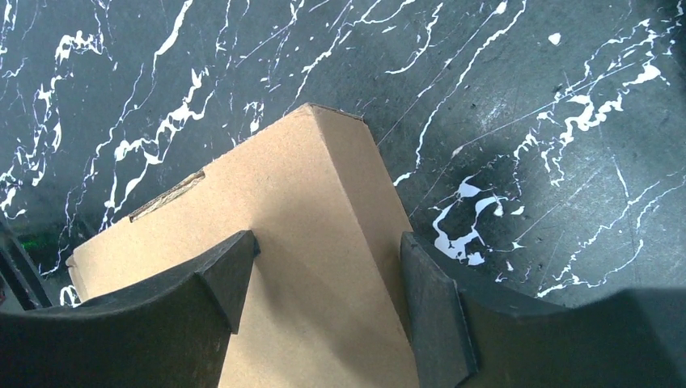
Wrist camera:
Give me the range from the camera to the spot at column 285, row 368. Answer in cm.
From where the picture was taken, the spot at column 285, row 368 is about 15.3 cm away.
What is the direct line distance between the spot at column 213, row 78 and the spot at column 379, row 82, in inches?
The vector from the spot at column 213, row 78 to the spot at column 379, row 82 has a length of 4.5 in.
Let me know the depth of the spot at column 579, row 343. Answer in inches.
The spot at column 579, row 343 is at a depth of 1.8 in.
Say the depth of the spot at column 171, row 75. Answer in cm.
Relative to the camera, the spot at column 171, row 75 sits at a depth of 24.3 cm.
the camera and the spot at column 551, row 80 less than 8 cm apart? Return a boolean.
False
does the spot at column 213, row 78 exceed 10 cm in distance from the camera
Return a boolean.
True
